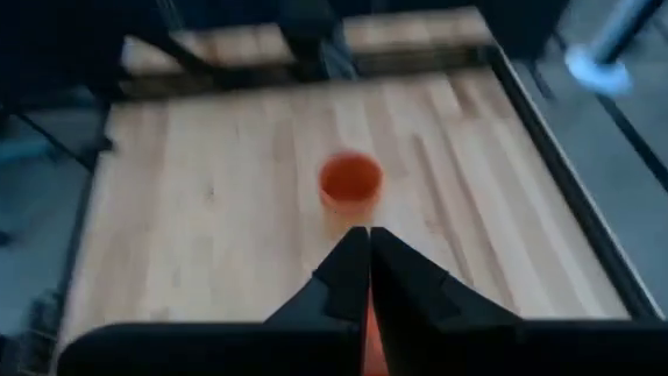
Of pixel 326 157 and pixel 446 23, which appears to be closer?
pixel 326 157

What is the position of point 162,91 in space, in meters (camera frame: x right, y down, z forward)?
(-0.314, -0.177, 0.686)

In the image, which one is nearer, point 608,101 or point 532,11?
point 532,11

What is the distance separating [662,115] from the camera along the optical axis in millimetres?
1785

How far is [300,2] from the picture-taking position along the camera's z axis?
0.573m

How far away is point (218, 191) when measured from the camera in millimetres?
584

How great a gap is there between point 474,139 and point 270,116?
0.356 meters

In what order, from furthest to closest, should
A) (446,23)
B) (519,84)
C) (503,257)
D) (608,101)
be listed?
(608,101) > (446,23) > (519,84) > (503,257)

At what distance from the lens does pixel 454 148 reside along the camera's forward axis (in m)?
0.634

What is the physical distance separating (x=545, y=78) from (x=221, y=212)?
1.889 meters

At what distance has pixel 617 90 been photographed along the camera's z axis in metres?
1.868

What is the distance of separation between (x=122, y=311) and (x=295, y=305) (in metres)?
0.517

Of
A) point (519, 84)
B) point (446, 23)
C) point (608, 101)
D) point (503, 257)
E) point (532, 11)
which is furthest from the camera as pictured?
point (608, 101)

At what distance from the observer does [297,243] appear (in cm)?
53.8

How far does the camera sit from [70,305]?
48.8 cm

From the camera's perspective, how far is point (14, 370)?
0.420 metres

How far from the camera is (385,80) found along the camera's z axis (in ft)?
2.358

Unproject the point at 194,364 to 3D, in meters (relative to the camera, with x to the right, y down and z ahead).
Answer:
(-0.013, 0.017, 0.035)

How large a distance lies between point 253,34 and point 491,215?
58.1 cm

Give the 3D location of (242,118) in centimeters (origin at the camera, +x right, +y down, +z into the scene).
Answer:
(-16.1, -12.3, 66.4)

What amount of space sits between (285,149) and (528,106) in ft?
1.433

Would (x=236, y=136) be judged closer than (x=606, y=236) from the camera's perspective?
No

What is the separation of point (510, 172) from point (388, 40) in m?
0.367
